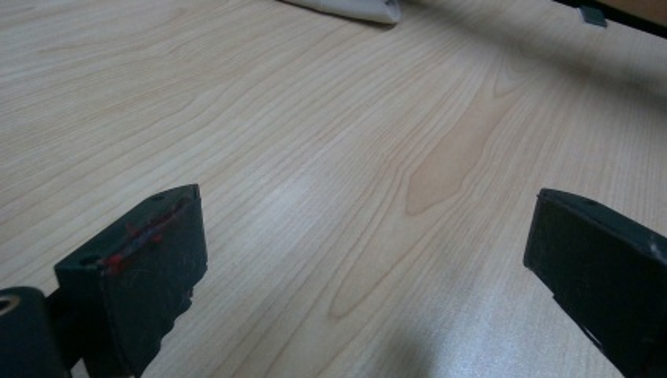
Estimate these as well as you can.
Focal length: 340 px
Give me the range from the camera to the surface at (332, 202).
0.153 m.
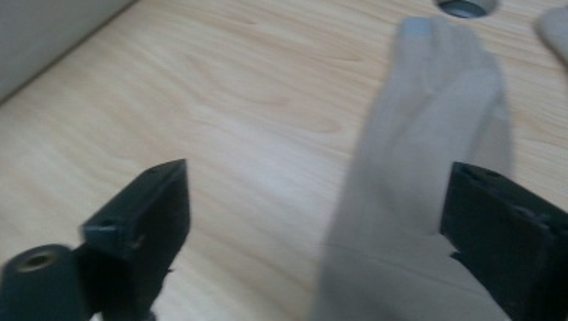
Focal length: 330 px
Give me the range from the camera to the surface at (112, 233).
0.063 m.
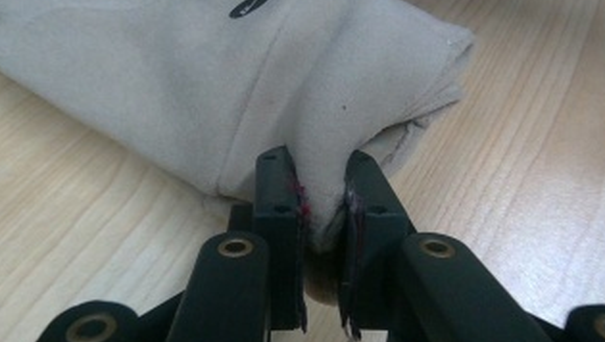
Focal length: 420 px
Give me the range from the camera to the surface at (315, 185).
0.095 m.
